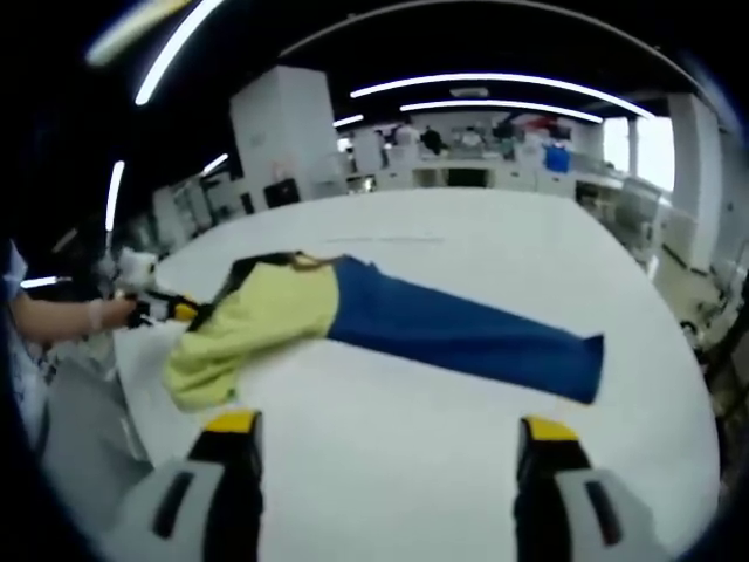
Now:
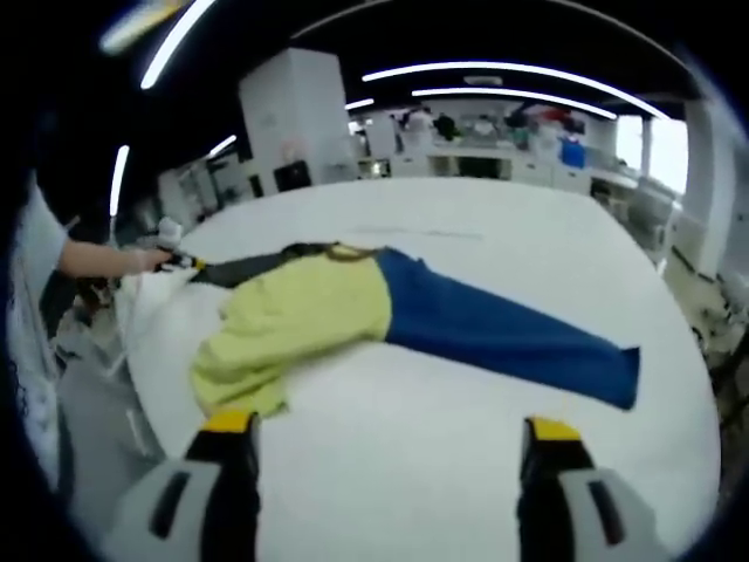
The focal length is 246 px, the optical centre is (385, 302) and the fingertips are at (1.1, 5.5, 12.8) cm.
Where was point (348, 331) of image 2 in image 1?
[295, 330]
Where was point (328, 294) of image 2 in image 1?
[285, 299]
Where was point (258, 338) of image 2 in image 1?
[219, 338]
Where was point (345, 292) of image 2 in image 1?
[301, 296]
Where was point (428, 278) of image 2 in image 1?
[379, 280]
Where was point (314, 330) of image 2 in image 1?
[265, 330]
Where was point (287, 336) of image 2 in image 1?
[243, 336]
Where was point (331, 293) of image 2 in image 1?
[288, 298]
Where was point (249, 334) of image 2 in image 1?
[213, 334]
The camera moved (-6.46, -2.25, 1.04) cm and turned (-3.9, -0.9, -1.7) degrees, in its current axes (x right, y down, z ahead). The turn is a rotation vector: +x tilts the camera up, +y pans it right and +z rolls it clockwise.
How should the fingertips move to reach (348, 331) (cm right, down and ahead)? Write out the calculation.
Same point in image 1: (295, 330)
Lens distortion: too large to triangulate
Depth: about 27.7 cm
Right of the camera: about -4.3 cm
Down from the camera: about 3.4 cm
From the fingertips = (right, down, depth) - fingertips = (-4.3, 3.4, 27.7) - (1.1, 5.5, 12.8) = (-5.4, -2.1, 14.9) cm
Between the fingers? no
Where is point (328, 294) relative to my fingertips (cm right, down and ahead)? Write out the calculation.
Same point in image 1: (285, 299)
Lens distortion: too large to triangulate
Depth: about 35.9 cm
Right of the camera: about -8.5 cm
Down from the camera: about -1.1 cm
From the fingertips = (right, down, depth) - fingertips = (-8.5, -1.1, 35.9) - (1.1, 5.5, 12.8) = (-9.6, -6.6, 23.1) cm
Between the fingers? no
